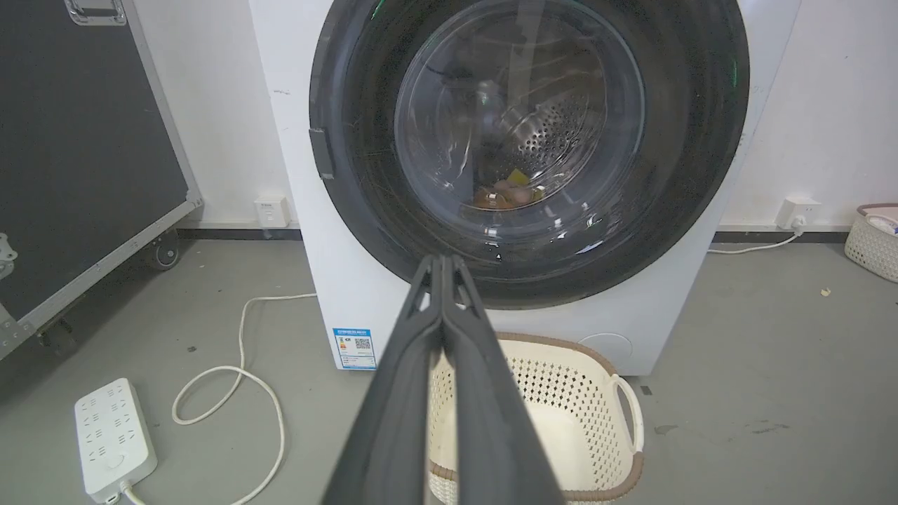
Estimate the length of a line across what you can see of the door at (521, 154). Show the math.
Actual span ≈ 48.9 cm
Edges: (314, 154), (734, 154)
Span in the image = 734 - 314 = 420 px
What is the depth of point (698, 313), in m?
0.833
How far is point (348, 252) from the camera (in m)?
0.531
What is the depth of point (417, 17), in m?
0.363
